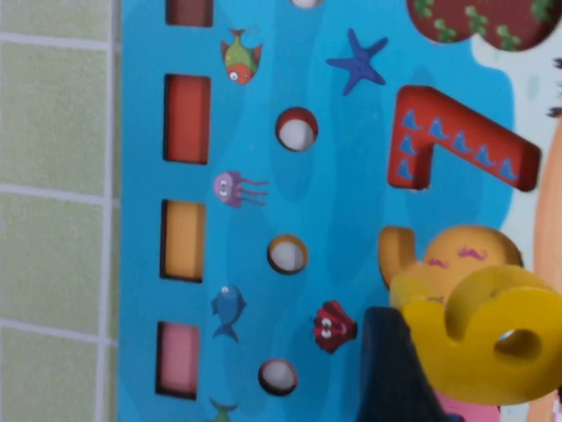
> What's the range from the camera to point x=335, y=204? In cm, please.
Approximately 15.5 centimeters.
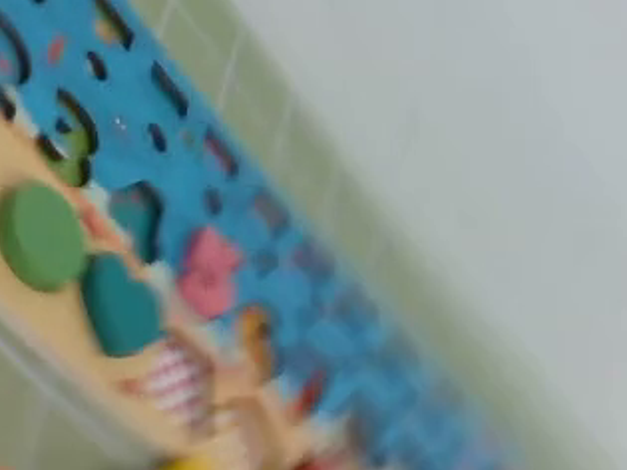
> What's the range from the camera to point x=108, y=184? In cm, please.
Approximately 44.7 centimeters.
